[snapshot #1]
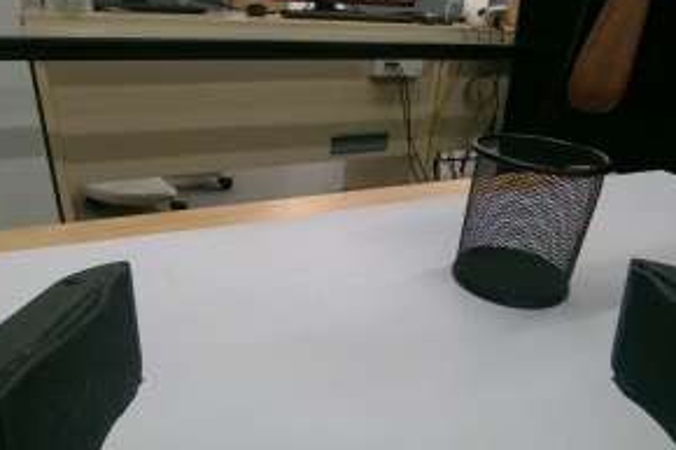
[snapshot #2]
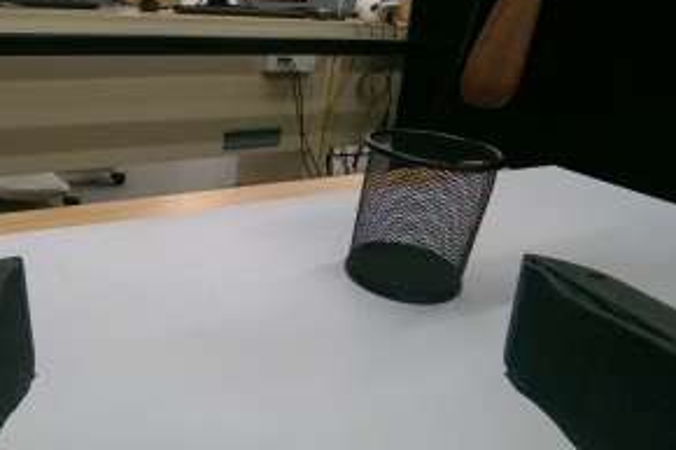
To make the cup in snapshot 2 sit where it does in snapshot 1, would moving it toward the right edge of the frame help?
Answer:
yes
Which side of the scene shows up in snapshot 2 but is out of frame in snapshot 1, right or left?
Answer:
right
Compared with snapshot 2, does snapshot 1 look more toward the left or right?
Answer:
left
